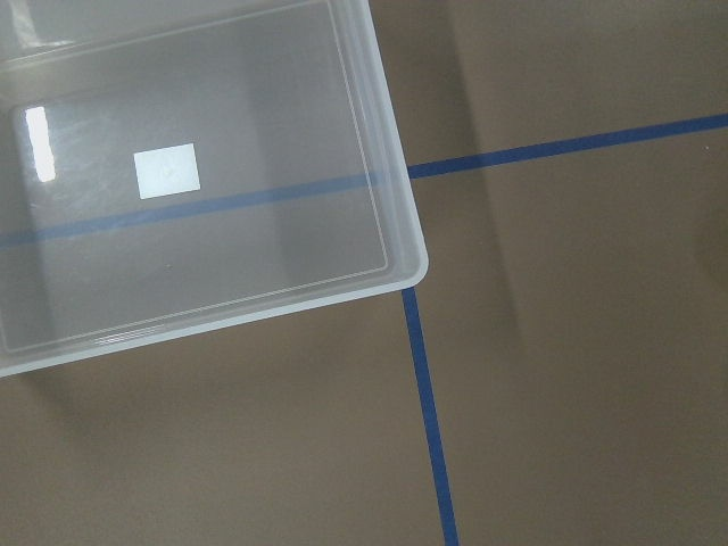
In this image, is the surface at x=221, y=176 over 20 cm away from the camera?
Yes.
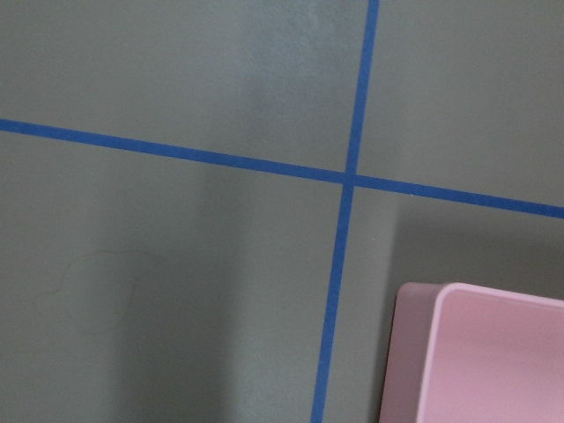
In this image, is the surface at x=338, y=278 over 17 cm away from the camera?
Yes.
